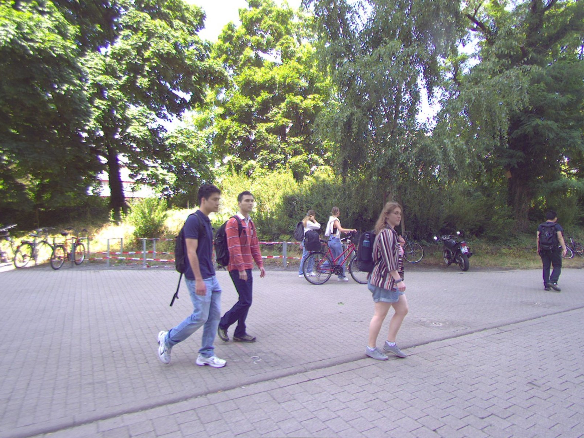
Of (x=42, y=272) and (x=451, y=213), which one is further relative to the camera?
(x=451, y=213)

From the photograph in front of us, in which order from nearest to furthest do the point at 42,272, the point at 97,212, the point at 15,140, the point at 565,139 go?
the point at 42,272
the point at 15,140
the point at 565,139
the point at 97,212

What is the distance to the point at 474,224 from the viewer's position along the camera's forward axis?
15.0 m

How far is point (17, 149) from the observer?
1229cm

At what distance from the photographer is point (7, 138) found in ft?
39.8

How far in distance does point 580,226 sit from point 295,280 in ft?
56.0

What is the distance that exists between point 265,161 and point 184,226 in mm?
21680

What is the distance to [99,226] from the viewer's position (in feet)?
45.6

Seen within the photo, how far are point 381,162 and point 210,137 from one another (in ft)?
58.5

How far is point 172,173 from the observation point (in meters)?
16.1

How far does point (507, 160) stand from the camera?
14.8 m

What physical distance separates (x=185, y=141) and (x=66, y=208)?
5820 millimetres

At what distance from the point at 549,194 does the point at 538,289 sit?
975 centimetres

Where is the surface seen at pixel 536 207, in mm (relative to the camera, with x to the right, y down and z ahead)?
(12026, -548, 17495)

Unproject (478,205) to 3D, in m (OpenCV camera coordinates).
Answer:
(7.69, -0.55, 14.68)

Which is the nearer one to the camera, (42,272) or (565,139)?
(42,272)

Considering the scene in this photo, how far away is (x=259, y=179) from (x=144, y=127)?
5.32m

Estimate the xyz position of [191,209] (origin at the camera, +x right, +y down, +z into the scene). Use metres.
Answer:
(-1.01, -0.09, 3.65)

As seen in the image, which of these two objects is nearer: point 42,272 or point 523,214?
point 42,272

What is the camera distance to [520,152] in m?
14.7

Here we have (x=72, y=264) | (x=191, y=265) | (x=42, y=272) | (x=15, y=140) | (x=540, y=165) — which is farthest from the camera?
(x=540, y=165)

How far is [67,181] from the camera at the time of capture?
13.7 metres

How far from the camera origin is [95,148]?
16.2 metres
